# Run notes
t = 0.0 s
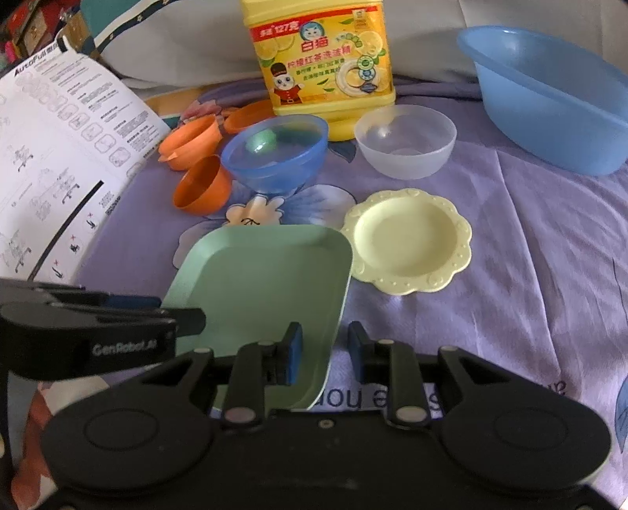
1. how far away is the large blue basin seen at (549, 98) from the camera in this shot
The distance from the camera to the large blue basin seen at (549, 98) comes out to 15 centimetres.
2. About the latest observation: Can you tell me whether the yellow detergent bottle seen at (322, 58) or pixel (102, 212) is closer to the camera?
Between the yellow detergent bottle seen at (322, 58) and pixel (102, 212), the one more in the foreground is the yellow detergent bottle seen at (322, 58).
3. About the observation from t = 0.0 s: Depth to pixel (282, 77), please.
The distance between the lens and pixel (282, 77) is 28 centimetres.
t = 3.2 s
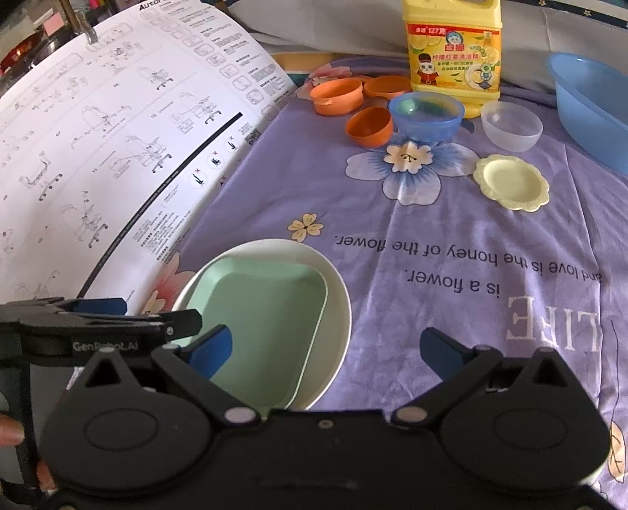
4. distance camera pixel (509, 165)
Seen from the camera, pixel (509, 165) lies at a depth of 30 centimetres.
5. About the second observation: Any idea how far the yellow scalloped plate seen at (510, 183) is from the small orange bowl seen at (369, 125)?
The small orange bowl seen at (369, 125) lies at a distance from the yellow scalloped plate seen at (510, 183) of about 20 centimetres.
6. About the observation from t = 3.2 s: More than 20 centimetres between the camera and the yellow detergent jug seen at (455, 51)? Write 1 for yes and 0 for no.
1
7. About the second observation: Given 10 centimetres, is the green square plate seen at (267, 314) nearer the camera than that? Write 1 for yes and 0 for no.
0
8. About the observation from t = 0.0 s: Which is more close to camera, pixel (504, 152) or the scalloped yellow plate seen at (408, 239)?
Comparing how far pixel (504, 152) and the scalloped yellow plate seen at (408, 239) are from the camera, the nearer is the scalloped yellow plate seen at (408, 239).
